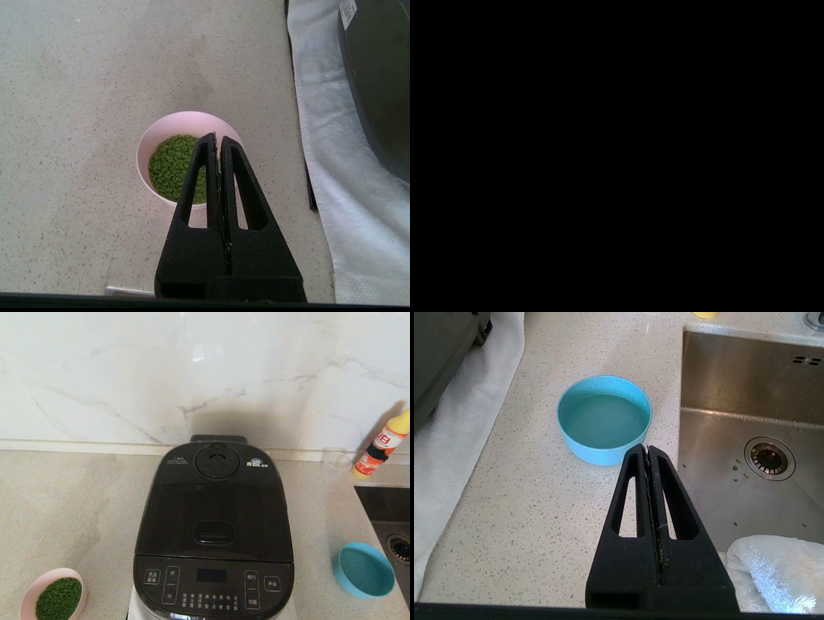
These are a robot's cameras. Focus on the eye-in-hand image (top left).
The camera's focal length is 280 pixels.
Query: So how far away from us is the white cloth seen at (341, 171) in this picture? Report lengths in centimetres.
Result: 34.2cm
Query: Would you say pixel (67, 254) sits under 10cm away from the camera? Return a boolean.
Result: false
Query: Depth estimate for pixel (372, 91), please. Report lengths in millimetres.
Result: 288mm
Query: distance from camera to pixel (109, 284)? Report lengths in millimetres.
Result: 274mm
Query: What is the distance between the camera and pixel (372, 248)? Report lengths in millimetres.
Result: 305mm
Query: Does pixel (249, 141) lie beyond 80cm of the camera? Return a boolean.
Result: false
